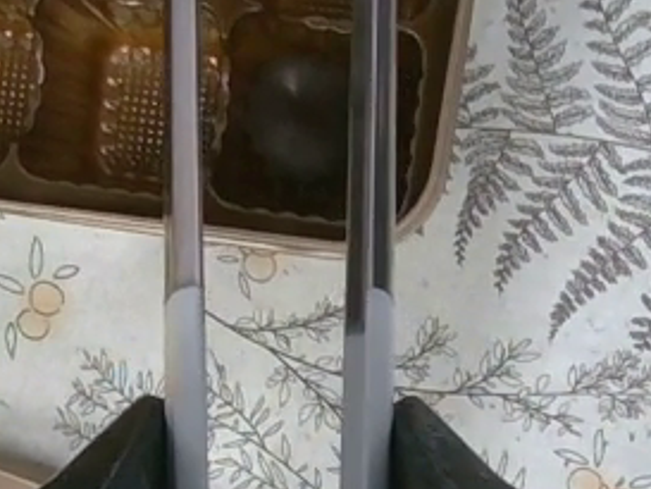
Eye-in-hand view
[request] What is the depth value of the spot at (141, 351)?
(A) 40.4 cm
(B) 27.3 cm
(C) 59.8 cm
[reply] (B)
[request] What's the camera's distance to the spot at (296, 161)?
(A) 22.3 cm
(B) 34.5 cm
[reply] (A)
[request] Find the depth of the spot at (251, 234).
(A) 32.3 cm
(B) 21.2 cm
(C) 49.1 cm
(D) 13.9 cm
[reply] (B)
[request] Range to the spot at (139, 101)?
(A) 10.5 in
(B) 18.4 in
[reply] (A)
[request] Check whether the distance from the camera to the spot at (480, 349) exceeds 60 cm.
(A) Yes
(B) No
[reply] (B)
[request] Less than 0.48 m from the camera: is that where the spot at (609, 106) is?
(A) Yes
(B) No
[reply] (A)
